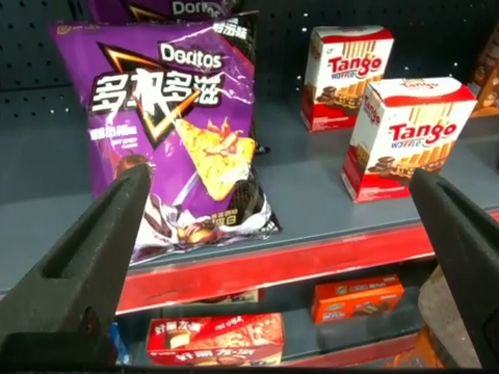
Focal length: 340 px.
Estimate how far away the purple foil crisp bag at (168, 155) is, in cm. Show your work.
Physical size ≈ 21.8 cm
Edges: (154, 24), (179, 252)
Size in pixels = √((179 − 154)² + (252 − 24)²) = 229 px
Depth = focal length × physical size ÷ size in pixels = 340 × 21.8 ÷ 229 = 32.4 cm
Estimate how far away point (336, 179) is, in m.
0.447
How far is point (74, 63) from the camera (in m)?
0.309
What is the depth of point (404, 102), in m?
0.321
